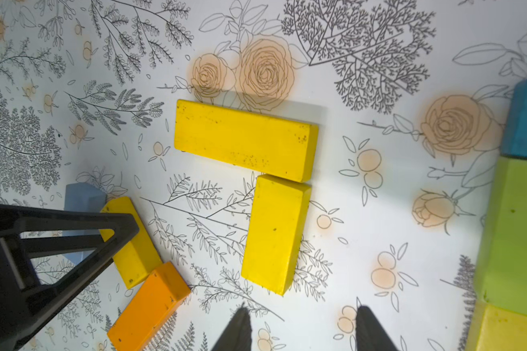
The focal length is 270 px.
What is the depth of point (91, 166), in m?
0.228
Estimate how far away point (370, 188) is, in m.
0.146
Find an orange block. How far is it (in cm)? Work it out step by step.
Pixel: (165, 290)
Endpoints: (132, 299), (163, 325)
Size in pixels = √((163 - 132)² + (325 - 299)²) = 40 px
Physical size ≈ 3.0 cm
Depth = focal length · physical size / size in pixels = 270 · 3.0 / 40 = 20.2 cm
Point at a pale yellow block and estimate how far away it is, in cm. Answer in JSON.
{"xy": [513, 343], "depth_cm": 11.6}
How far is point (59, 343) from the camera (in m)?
0.275
